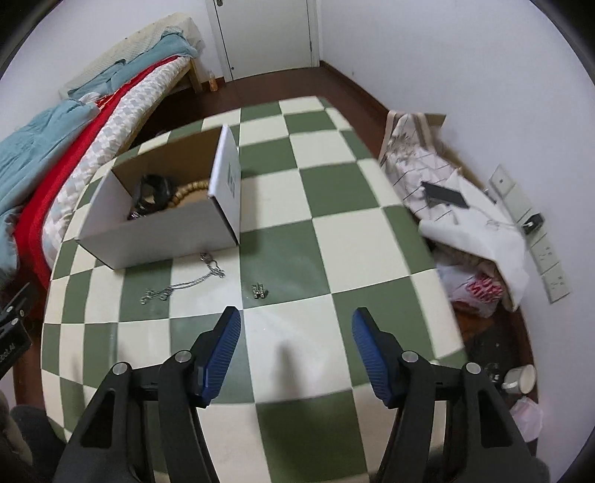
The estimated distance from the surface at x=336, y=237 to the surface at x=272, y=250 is 6cm.
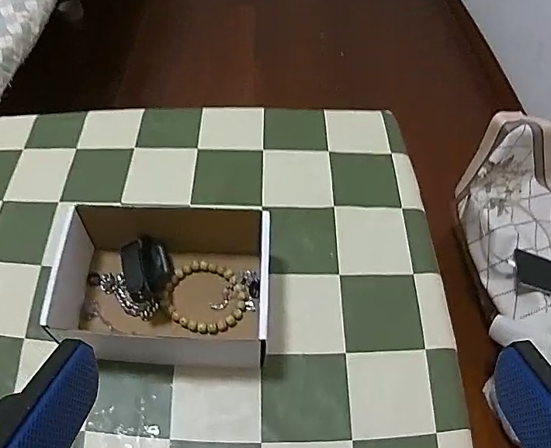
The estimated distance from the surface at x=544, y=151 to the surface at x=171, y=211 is 75cm.
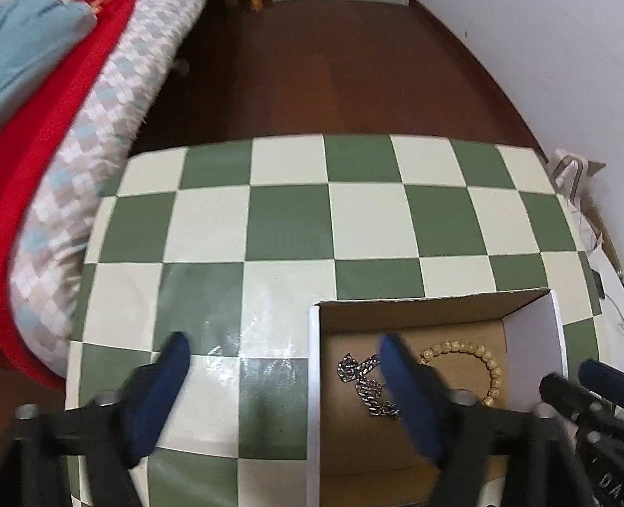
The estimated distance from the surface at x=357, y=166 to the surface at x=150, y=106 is 39cm.
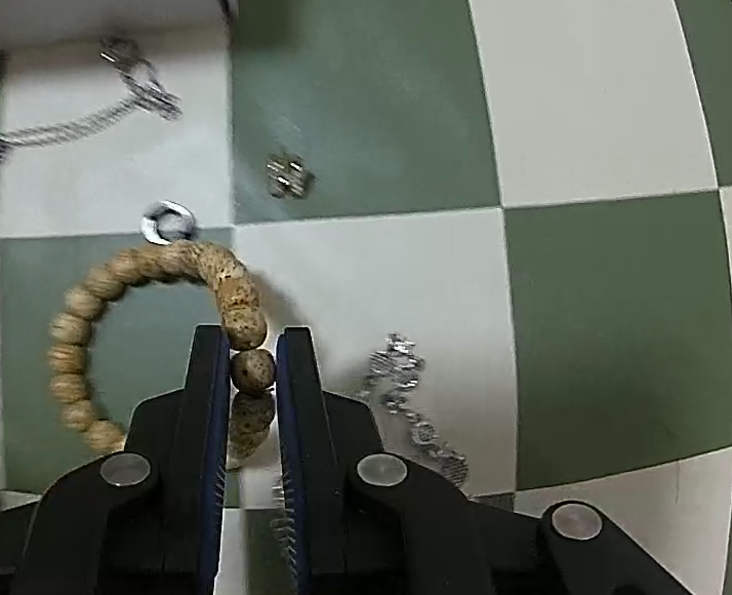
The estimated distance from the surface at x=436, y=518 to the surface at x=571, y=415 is 11cm.
